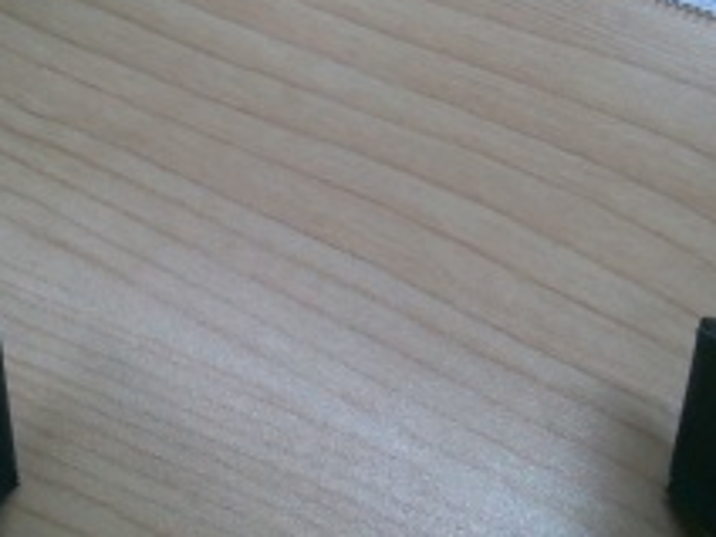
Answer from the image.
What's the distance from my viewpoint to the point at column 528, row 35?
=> About 13.8cm
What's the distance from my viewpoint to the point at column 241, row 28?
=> About 13.3cm
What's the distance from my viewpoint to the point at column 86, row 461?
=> About 9.3cm
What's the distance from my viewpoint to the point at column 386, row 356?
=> About 10.5cm
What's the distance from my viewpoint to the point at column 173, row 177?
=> About 11.6cm
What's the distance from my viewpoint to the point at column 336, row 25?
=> About 13.5cm
